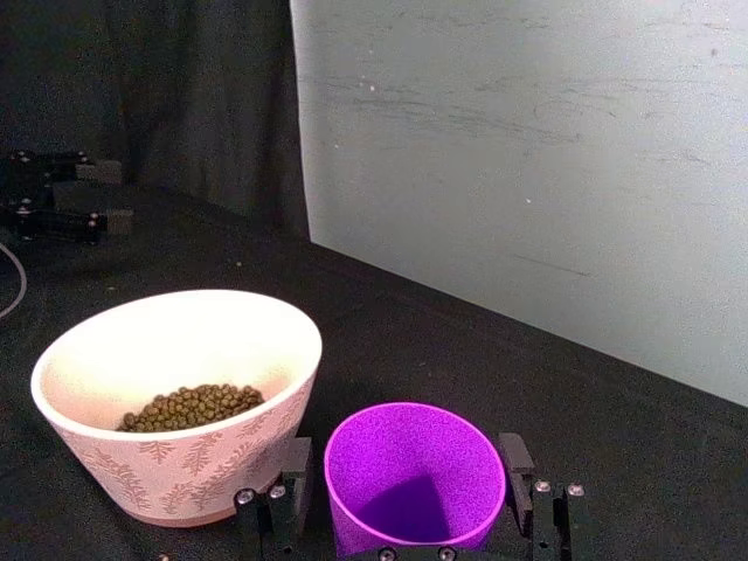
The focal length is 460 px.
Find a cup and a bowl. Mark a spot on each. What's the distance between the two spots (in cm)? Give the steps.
Cup: pixel (415, 477), depth ≈ 16.6 cm
Bowl: pixel (178, 402), depth ≈ 27.6 cm
Offset in the image plane ≈ 13.3 cm
Depth offset = 27.6 - 16.6 = 11.0 cm
Distance = sqrt(offset in the image plane^2 + depth offset^2) = sqrt(13.3^2 + 11.0^2) = 17.3 cm
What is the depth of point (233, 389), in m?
0.294
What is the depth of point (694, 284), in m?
0.591
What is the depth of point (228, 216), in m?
0.675
